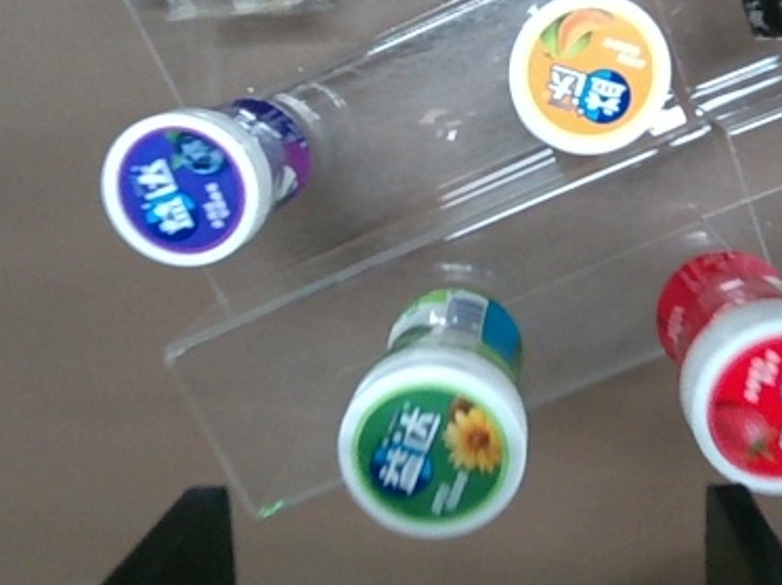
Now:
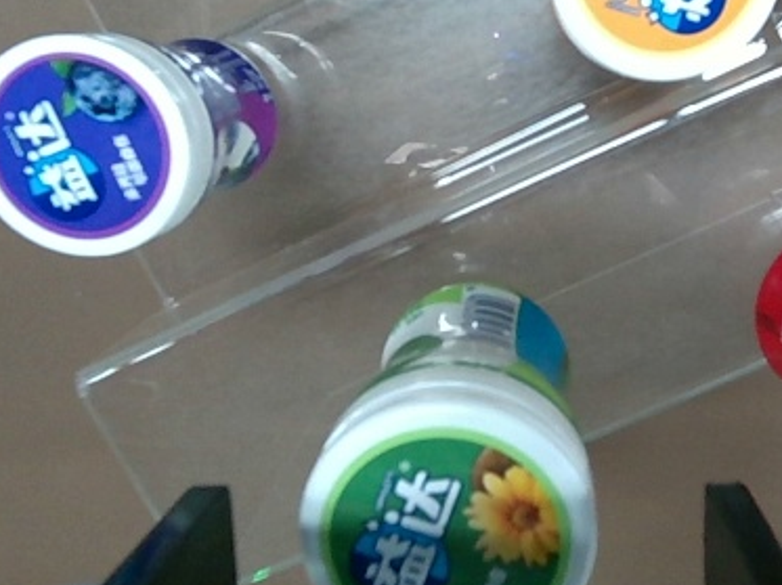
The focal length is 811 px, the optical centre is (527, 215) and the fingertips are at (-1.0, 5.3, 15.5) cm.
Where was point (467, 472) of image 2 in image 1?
[445, 410]
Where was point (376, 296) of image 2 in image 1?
[384, 297]
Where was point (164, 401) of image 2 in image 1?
[229, 371]
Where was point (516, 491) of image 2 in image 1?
[475, 423]
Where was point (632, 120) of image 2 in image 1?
[572, 173]
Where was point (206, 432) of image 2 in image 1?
[258, 394]
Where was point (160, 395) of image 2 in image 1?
[226, 366]
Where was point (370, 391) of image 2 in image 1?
[382, 361]
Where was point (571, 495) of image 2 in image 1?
[509, 427]
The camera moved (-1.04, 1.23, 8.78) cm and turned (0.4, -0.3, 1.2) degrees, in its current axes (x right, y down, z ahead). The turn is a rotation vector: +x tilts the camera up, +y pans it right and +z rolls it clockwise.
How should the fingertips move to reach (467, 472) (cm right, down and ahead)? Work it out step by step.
Match in image 1: (445, 410)
Lens distortion: small
Without the rotation = (445, 410) rotated by (-0.4, 0.3, -1.2) degrees = (453, 418)
Parallax in y = 418 - 472 = -54 px
Pixels from centre = 418 - 215 = 203 px
Depth = (focal length * move down - pixels from centre * move ahead) / parallax = (811 * 1.23 - 203 * 8.78) / (-54) = (997.53 - 1782.34) / (-54) = -784.81 / (-54) = 14.5 cm
Right of the camera = (x - centre x) * depth / focal length = (467 - 527) * 14.5 / 811 = -1.1 cm
Down from the camera = (y - centre y) * depth / focal length = (472 - 215) * 14.5 / 811 = 4.6 cm
From the fingertips = (right, down, depth) - fingertips = (-1.1, 4.6, 14.5) - (-1.0, 5.3, 15.5) = (-0.1, -0.7, -1.0) cm
Between the fingers? yes
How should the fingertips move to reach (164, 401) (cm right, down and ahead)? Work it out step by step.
Match in image 1: (229, 371)
Lens distortion: small
Without the rotation = (229, 371) rotated by (-0.4, 0.3, -1.2) degrees = (237, 383)
Parallax in x = 237 - 164 = 73 px
Pixels from centre = 237 - 527 = -290 px
Depth = (focal length * move right - pixels from centre * move ahead) / parallax = (811 * (-1.04) - (-290) * 8.78) / 73 = (-843.44 - (-2546.2)) / 73 = 1702.76 / 73 = 23.3 cm
Right of the camera = (x - centre x) * depth / focal length = (164 - 527) * 23.3 / 811 = -10.4 cm
Down from the camera = (y - centre y) * depth / focal length = (401 - 215) * 23.3 / 811 = 5.3 cm
From the fingertips = (right, down, depth) - fingertips = (-10.4, 5.3, 23.3) - (-1.0, 5.3, 15.5) = (-9.4, 0.0, 7.8) cm
Between the fingers? no
